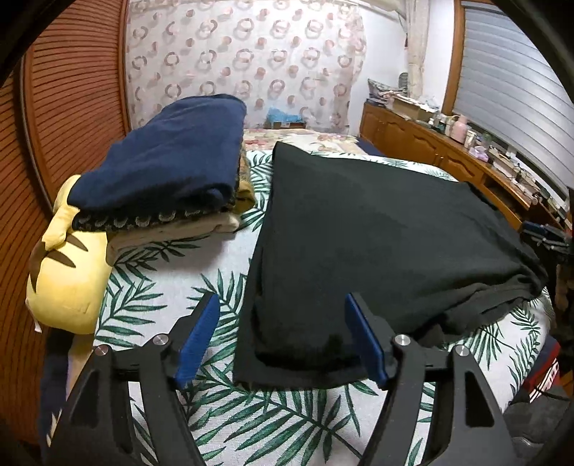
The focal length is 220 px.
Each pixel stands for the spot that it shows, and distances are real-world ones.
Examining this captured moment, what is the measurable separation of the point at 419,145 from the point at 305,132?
0.923m

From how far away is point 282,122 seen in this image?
1737 mm

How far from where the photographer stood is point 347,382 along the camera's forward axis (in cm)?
11.5

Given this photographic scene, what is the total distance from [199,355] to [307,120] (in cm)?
222.3

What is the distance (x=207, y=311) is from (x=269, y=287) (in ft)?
0.214

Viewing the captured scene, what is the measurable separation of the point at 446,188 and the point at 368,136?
6.656 ft

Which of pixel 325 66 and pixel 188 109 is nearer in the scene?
pixel 188 109

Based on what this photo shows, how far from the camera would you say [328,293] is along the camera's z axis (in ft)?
0.512

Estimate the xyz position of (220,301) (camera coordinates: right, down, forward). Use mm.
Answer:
(-44, 44, 153)

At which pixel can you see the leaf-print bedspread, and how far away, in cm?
(151,298), 14.6 cm

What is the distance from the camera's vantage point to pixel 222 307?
150mm

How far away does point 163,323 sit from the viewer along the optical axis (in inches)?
5.23

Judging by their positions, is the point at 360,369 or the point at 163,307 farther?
the point at 163,307

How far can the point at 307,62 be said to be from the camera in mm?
1519

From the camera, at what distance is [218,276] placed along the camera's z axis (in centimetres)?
16.9

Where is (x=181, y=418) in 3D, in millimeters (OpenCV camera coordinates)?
(-28, 49, 42)

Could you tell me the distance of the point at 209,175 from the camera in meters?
0.150

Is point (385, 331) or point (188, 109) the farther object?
point (188, 109)
